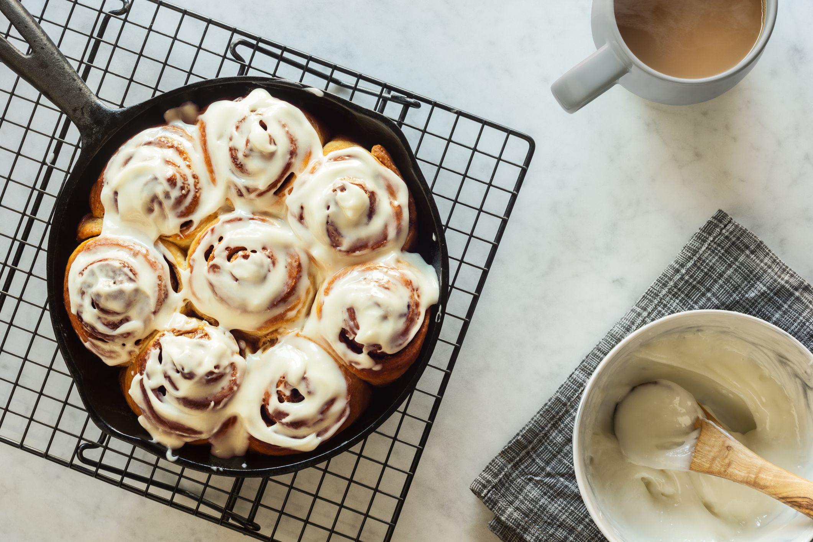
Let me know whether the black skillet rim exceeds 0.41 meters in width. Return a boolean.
False
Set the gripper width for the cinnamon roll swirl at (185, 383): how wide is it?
0.077 meters
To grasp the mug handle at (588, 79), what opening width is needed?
0.024 meters
